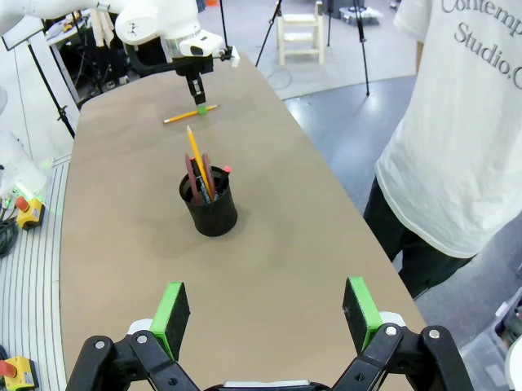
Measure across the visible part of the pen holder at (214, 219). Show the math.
Actual span ≈ 7.2 cm
Edge pixels: (189, 210), (231, 196)
Span in pixels = √((231 − 189)² + (210 − 196)²) = 44 px
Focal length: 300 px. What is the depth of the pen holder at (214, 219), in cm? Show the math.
Distance = focal length × actual span / span in pixels = 300 × 7.2 / 44 = 49.1 cm
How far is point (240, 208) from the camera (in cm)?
56.1
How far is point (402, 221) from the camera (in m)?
0.640
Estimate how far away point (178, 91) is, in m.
0.831
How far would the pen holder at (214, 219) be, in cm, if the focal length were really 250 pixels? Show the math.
Distance = focal length × actual span / span in pixels = 250 × 7.2 / 44 = 40.9 cm
